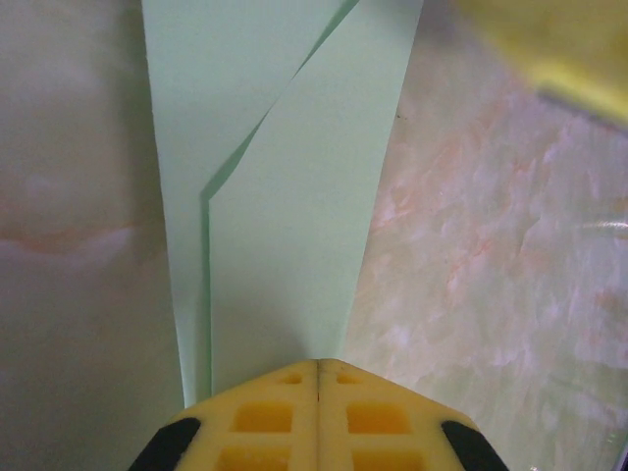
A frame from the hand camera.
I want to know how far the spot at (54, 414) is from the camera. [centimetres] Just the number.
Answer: 6.3
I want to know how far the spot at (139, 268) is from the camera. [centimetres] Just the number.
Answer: 7.0
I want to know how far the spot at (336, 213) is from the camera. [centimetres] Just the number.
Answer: 9.3
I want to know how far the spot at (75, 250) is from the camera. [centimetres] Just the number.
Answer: 6.4
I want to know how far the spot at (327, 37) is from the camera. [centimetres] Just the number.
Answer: 8.5
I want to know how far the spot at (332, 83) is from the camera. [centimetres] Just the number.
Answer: 8.8
